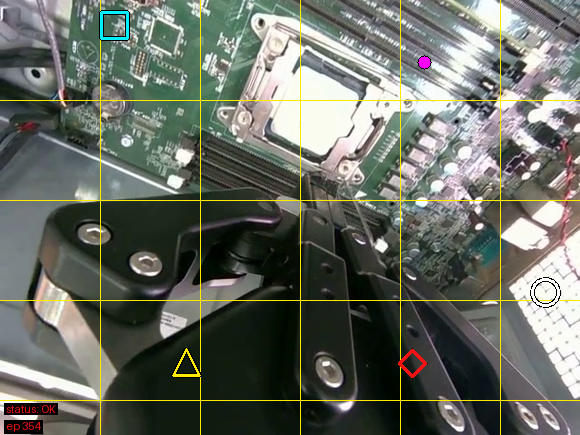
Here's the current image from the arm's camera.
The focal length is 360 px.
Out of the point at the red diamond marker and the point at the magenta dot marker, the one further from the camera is the point at the magenta dot marker.
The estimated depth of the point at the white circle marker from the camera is 209 mm.
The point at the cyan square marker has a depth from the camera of 197 mm.
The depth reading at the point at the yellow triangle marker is 63 mm.
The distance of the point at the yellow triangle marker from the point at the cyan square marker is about 203 mm.
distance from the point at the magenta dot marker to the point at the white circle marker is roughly 151 mm
